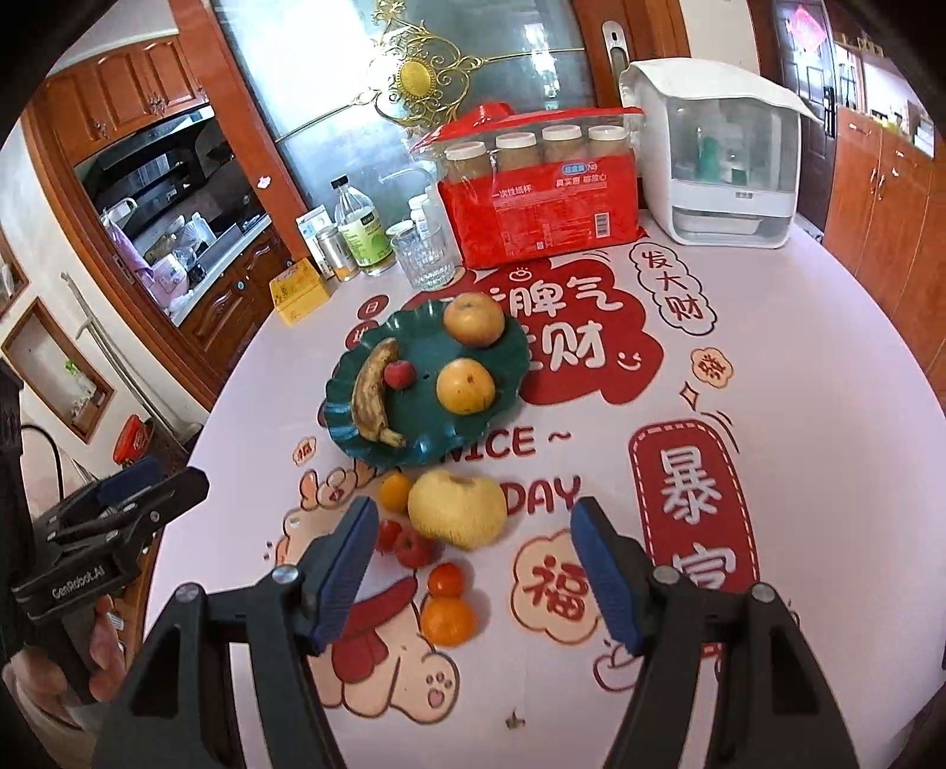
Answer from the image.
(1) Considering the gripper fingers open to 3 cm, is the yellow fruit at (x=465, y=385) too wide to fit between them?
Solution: yes
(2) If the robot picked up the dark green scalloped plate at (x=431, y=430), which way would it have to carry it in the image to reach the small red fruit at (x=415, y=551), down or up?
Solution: down
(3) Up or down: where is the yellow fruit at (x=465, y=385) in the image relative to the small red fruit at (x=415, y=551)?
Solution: up
